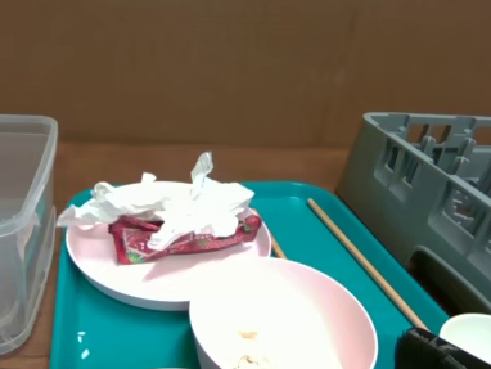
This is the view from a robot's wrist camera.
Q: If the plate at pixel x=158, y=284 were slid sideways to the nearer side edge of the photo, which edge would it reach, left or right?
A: left
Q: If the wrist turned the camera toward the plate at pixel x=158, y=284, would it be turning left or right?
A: left
